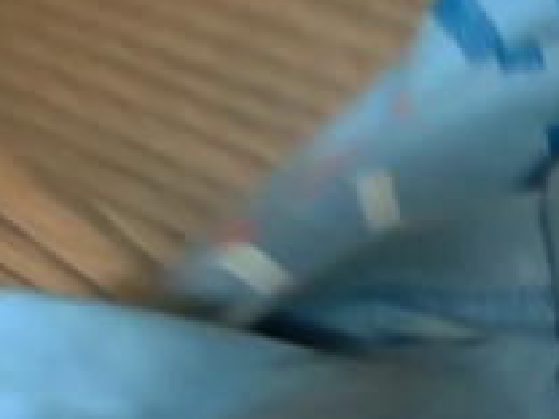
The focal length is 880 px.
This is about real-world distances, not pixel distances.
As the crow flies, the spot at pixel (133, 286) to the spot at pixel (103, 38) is 57 millimeters.
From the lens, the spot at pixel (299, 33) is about 193 millimeters away.
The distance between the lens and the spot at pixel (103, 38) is 202 millimeters.
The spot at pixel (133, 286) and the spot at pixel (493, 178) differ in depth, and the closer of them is the spot at pixel (493, 178).
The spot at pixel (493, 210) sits 127 millimeters from the camera.
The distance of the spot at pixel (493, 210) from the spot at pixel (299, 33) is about 81 millimeters.
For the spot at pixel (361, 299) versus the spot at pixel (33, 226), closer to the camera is the spot at pixel (361, 299).
